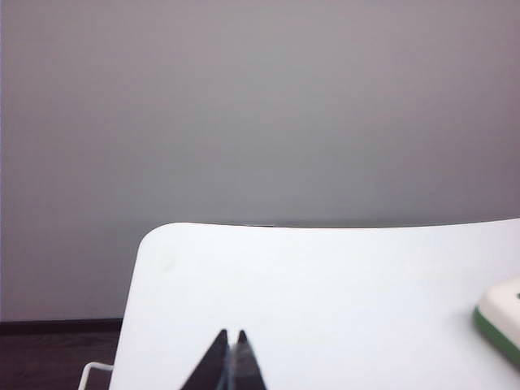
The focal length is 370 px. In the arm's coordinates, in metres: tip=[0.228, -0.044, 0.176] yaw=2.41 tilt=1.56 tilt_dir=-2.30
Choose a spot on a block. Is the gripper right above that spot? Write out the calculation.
Block: pixel (503, 319)
Spot straight below the gripper: below the picture
Error right in the picture ~ 0.240 m
Error up in the picture ~ 0.190 m
Picture right, in the arm's axes = (cos(yaw), sin(yaw)) = (cos(2.41), sin(2.41)) = (-0.744, 0.668)
Picture up, in the arm's axes = (-sin(yaw), cos(yaw)) = (-0.668, -0.744)
Move = error right * picture right + error up * picture up = 0.240 * (-0.744, 0.668) + 0.190 * (-0.668, -0.744) = (-0.305, 0.019) m
Goal = tip + move = (0.228, -0.044) + (-0.305, 0.019) = (-0.077, -0.025) m
Length of the move = sqrt((-0.305)**2 + 0.019**2) = 0.306 m
Lined up (within 0.02 m)? 0.306 >= 0.02, so no
